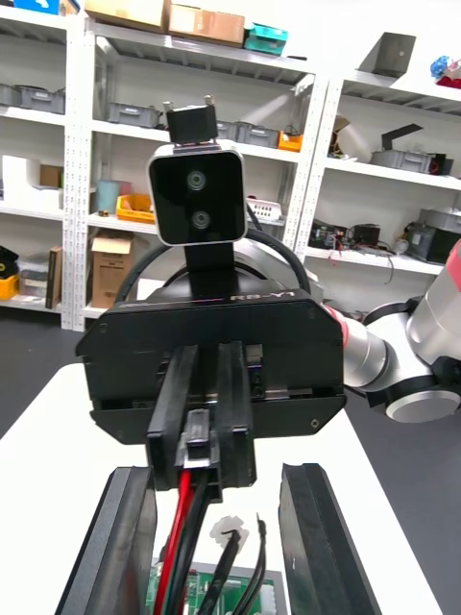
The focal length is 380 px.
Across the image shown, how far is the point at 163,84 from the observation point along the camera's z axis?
8.174 ft

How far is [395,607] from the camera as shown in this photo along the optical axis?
520 mm

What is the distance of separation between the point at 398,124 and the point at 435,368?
2732 millimetres

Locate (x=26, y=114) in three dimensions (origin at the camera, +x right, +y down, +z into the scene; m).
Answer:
(-1.190, -1.136, 2.210)

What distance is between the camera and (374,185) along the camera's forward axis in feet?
9.133

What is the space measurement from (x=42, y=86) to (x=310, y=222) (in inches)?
76.84

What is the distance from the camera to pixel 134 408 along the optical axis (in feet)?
0.592

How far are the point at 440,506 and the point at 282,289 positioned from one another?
74.70 inches

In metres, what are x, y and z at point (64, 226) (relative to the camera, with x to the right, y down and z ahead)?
(-1.042, -0.513, 2.408)

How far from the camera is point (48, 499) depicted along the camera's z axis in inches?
23.40

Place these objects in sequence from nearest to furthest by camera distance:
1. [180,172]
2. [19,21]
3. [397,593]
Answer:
1. [180,172]
2. [397,593]
3. [19,21]

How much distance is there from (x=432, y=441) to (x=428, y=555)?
0.816m

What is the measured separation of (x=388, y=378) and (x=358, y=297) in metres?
2.761

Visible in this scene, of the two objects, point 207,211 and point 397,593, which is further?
point 397,593

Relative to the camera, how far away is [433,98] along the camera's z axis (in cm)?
228.5

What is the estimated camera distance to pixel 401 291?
117.82 inches

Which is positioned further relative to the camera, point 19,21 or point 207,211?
point 19,21

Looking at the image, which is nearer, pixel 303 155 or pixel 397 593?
pixel 397 593

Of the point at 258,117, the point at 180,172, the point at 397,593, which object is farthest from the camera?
the point at 258,117

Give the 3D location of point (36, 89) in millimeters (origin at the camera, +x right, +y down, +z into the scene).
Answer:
(-1128, -1285, 2210)

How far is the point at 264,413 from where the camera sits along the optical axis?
0.178 metres

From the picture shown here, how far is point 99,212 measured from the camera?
2.525 meters

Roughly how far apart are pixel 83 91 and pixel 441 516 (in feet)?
9.230
